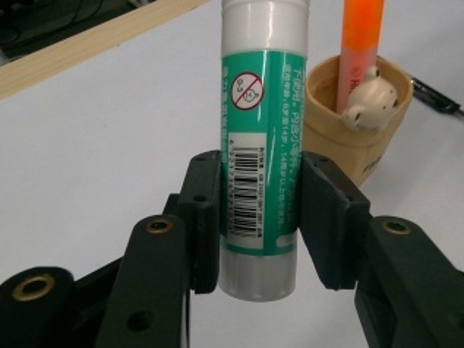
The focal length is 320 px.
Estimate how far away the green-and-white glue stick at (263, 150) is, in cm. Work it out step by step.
True size ≈ 2.3 cm
Opposite edges: (220, 150), (301, 151)
Size in the image = √((301 − 220)² + (151 − 150)²) = 81 px
Depth = focal length × true size ÷ size in the image = 320 × 2.3 ÷ 81 = 9.1 cm
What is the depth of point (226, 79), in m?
0.09
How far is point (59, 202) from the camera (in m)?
0.25
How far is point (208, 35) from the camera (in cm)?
38.9
